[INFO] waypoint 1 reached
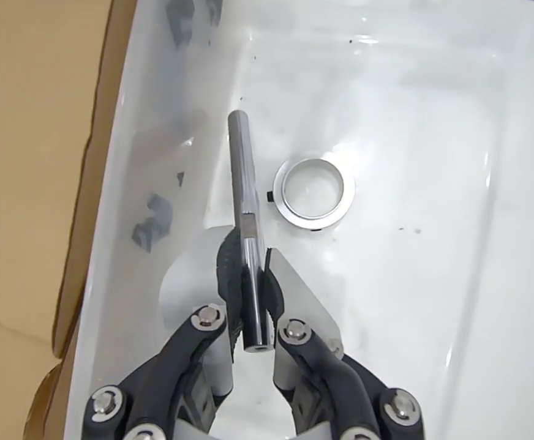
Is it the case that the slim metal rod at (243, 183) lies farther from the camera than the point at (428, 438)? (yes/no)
No.
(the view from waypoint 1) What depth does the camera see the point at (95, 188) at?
15.4 centimeters.
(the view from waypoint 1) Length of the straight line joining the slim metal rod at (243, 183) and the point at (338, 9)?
15.1 centimeters.
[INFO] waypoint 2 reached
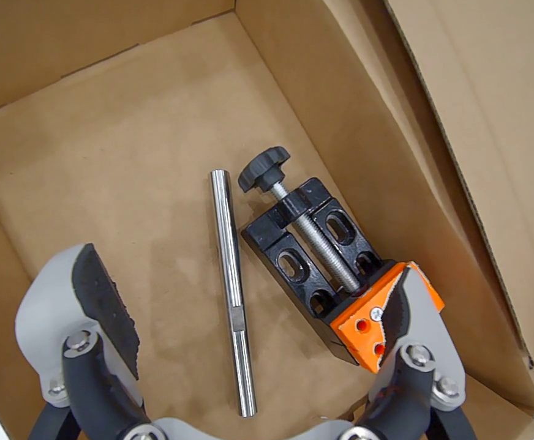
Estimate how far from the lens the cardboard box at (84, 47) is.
17.6 centimeters.
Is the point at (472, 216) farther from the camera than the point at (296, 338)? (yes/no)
No.
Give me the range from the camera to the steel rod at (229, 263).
17.6 centimeters.
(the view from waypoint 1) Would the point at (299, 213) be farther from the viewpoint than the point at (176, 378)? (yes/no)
Yes.
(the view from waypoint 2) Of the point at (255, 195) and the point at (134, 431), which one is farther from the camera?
The point at (255, 195).
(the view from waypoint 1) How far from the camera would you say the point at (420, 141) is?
19.6 centimeters.
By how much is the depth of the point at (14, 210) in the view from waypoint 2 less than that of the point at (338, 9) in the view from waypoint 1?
4.9 centimeters.
